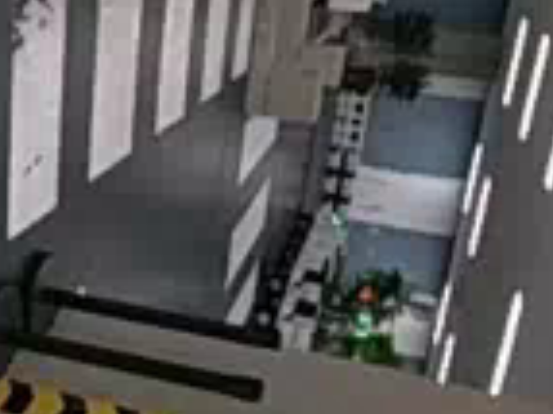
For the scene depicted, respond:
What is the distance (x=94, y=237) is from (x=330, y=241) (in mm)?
9790

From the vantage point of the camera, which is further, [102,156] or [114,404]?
[102,156]

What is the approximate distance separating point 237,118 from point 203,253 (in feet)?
3.710

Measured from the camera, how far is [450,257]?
16173mm

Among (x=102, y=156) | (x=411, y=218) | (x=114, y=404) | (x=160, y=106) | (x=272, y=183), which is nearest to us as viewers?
(x=114, y=404)

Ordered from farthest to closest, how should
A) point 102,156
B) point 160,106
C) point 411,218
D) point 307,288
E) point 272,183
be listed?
point 411,218, point 307,288, point 272,183, point 160,106, point 102,156

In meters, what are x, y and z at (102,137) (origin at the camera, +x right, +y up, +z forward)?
(-0.720, 0.289, 3.419)

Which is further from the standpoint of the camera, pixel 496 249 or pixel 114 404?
pixel 496 249

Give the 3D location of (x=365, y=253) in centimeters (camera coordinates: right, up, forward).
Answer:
(154.7, -87.8, 1636.0)

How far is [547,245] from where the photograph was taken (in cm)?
841.9

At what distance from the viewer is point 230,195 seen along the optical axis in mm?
6870

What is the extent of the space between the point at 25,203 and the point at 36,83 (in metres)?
0.403

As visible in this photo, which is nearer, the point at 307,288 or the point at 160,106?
the point at 160,106

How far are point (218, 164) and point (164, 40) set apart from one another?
208.2cm

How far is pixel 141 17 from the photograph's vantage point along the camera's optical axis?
3666 mm

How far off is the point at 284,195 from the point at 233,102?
15.118ft

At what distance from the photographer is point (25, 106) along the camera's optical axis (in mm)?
2610

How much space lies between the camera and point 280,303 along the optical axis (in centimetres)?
984.1

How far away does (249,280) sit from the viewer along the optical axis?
29.315 ft

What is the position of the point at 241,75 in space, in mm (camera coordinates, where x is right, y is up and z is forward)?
(-287, 986, 6442)

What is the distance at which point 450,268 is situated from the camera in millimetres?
15458

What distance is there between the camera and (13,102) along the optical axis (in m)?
2.515

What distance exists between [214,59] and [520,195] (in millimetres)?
5834
